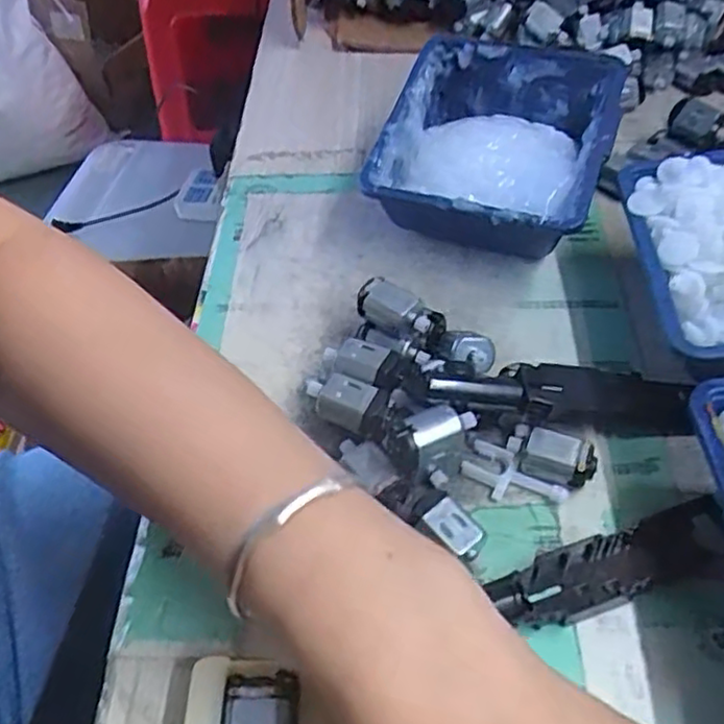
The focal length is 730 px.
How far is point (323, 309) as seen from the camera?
0.360 m

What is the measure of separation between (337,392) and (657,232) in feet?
0.523

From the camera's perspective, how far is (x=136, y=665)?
25.1 cm

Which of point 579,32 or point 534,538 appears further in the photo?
point 579,32

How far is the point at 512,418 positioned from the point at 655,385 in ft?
0.217

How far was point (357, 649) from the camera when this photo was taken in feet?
0.576

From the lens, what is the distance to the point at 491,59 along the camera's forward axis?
40.8 cm

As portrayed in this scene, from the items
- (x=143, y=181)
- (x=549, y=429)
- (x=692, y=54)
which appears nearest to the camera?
(x=549, y=429)

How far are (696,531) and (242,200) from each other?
290mm

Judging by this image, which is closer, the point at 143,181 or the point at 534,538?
the point at 534,538

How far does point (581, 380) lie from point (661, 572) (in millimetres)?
79

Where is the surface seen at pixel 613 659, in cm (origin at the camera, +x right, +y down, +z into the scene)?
(8.4, 9.9, 24.2)

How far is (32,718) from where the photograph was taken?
34.8cm

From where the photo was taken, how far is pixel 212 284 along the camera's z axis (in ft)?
1.232

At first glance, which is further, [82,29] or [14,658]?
[82,29]

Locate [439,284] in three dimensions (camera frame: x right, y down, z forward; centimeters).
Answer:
(4.0, -4.0, 36.9)

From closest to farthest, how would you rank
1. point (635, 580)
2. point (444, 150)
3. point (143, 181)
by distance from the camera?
point (635, 580) → point (444, 150) → point (143, 181)

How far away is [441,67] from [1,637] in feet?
1.237

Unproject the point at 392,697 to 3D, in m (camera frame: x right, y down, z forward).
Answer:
(0.007, 0.078, 0.170)

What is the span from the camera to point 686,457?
0.296 metres

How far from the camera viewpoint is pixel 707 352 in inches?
10.59

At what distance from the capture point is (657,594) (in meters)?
0.254

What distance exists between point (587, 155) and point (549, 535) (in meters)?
0.190
